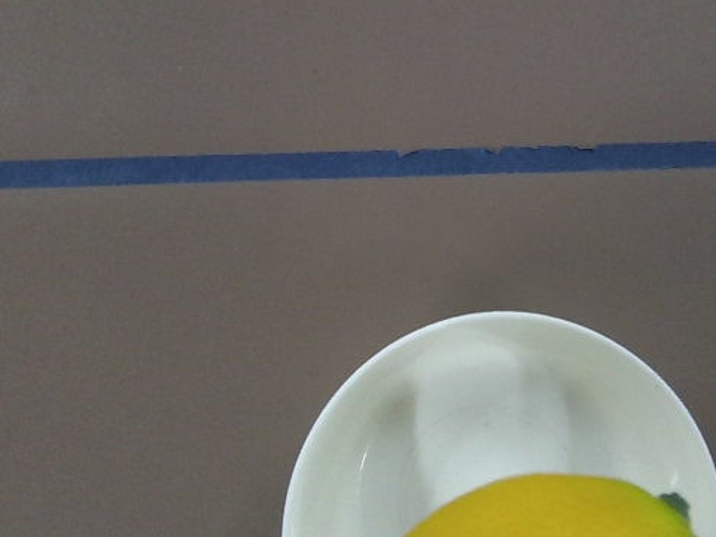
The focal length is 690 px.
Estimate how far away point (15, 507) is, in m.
0.227
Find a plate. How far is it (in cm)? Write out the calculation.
Pixel: (483, 397)
Edges: (295, 466), (709, 453)
Apparent span = sqrt((709 - 295)^2 + (466 - 453)^2) = 414 px
True span ≈ 12.0 cm
Depth = focal length * true span / apparent span = 690 * 12.0 / 414 = 20.0 cm
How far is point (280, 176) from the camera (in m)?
0.241
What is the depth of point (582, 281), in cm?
24.0
